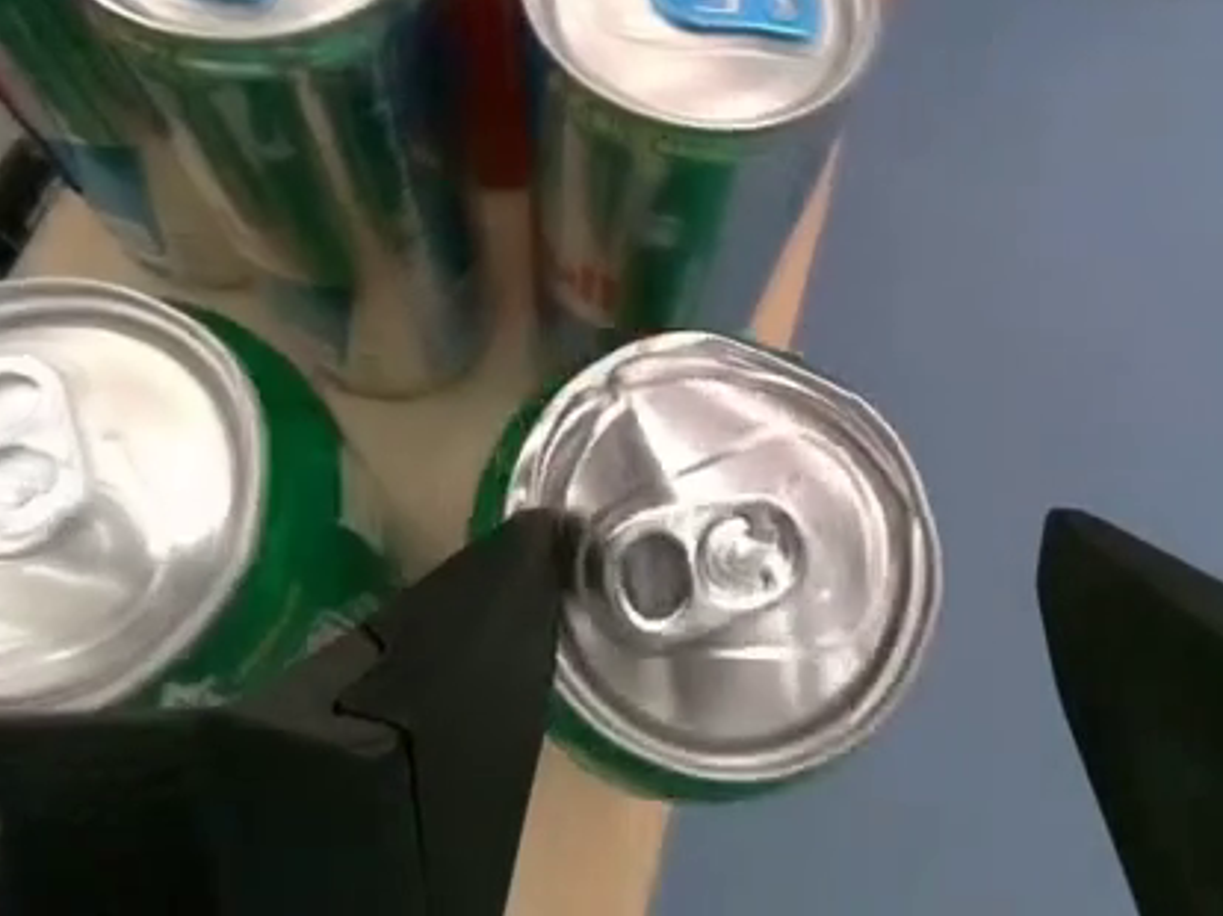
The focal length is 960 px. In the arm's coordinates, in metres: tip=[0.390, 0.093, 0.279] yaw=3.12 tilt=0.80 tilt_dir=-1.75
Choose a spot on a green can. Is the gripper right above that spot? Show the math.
Green can: pixel (725, 565)
Going straight down, the gripper lands at: (810, 556)
Offset right in the picture ≈ -0.010 m
Offset up in the picture ≈ -0.002 m
Picture right, in the arm's axes = (cos(yaw), sin(yaw)) = (cos(3.12), sin(3.12)) = (-1.000, 0.022)
Picture up, in the arm's axes = (-sin(yaw), cos(yaw)) = (-0.022, -1.000)
Move = offset right · picture right + offset up · picture up = -0.010 · (-1.000, 0.022) + (-0.002) · (-0.022, -1.000) = (0.010, 0.002) m
Target = tip + move = (0.390, 0.093) + (0.010, 0.002) = (0.400, 0.095) m
Distance to move = √(0.010² + 0.002²) = 0.010 m
Lined up (within 0.02 m)? 0.010 < 0.02, so yes
